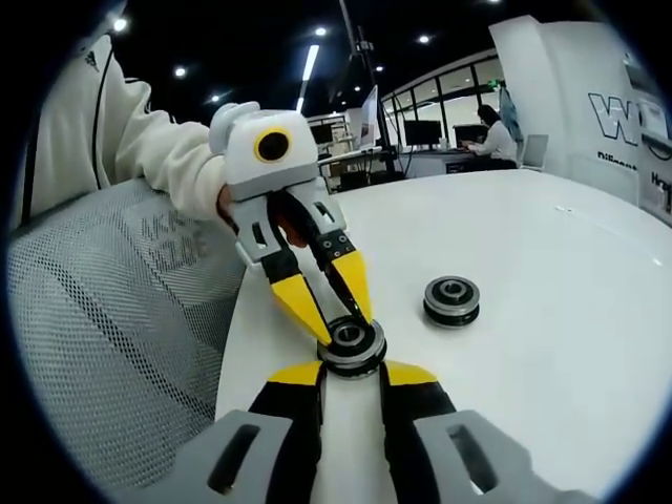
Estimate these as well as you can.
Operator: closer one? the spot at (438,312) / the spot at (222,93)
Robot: the spot at (438,312)
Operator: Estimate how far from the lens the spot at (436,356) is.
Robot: 0.121 metres
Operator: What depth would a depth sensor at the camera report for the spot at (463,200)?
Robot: 0.401 metres
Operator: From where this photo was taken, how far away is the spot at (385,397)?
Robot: 0.082 metres
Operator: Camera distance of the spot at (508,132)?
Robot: 1.465 metres
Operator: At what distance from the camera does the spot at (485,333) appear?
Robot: 0.124 metres
